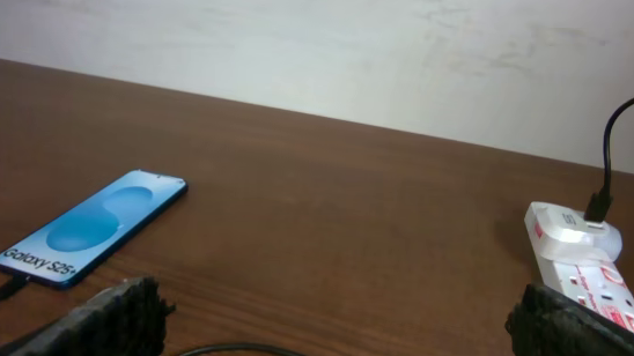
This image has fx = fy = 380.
- fingertip plane to the phone near column 57, row 256: 0.17 meters
- the phone near column 57, row 256 side relative to gripper (left/right): left
